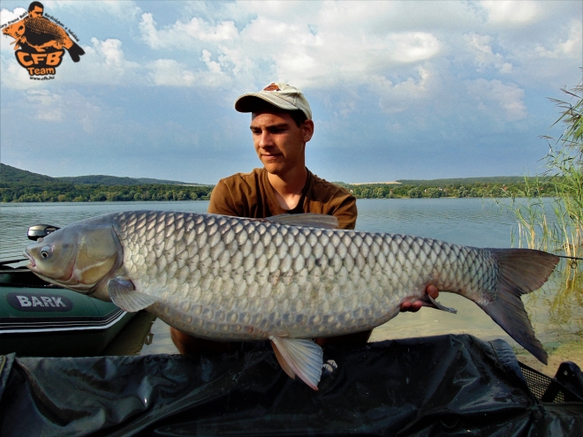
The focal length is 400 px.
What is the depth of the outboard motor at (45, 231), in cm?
248.4
